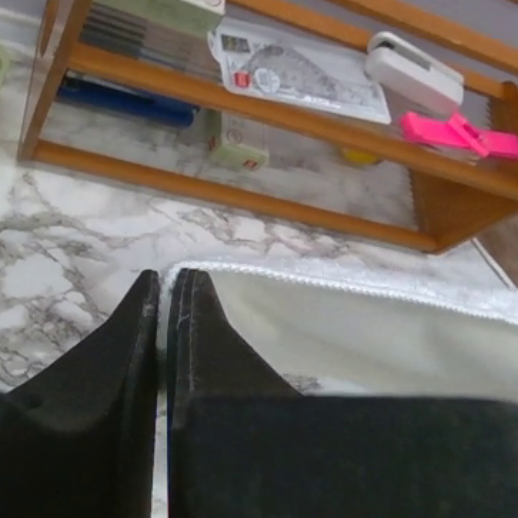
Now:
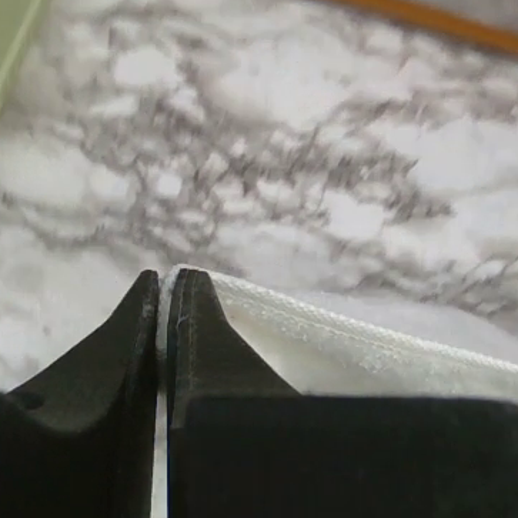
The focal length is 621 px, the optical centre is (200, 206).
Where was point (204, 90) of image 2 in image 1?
[91, 293]
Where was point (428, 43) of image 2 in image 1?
[287, 231]
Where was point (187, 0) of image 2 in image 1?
[71, 208]
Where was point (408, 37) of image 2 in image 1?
[269, 227]
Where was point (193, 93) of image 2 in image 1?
[80, 297]
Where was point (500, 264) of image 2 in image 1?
hidden
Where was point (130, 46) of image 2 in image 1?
[18, 257]
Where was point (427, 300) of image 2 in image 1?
hidden
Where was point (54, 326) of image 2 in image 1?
out of view
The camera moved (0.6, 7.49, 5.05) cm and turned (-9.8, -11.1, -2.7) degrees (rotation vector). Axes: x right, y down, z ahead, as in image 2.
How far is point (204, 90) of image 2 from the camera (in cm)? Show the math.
Same point in image 1: (91, 293)
Lens distortion: small
With the camera's turn undone = (91, 293) rotated by (9.8, 11.1, 2.7) degrees = (212, 183)
Parallax in y = 183 − 90 = 93 px
Pixels from centre = 183 − 206 = -23 px
Depth = (focal length × move down − pixels from centre × move ahead) / parallax = (621 × 7.49 − (-23) × 5.05) / 93 = (4651.29 − (-116.15)) / 93 = 4767.44 / 93 = 51.3 cm
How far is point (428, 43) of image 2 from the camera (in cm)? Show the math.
Same point in image 1: (287, 231)
Lens distortion: small
With the camera's turn undone = (287, 231) rotated by (9.8, 11.1, 2.7) degrees = (417, 130)
Parallax in y = 130 − 43 = 87 px
Pixels from centre = 130 − 206 = -76 px
Depth = (focal length × move down − pixels from centre × move ahead) / parallax = (621 × 7.49 − (-76) × 5.05) / 87 = (4651.29 − (-383.8)) / 87 = 5035.09 / 87 = 57.9 cm
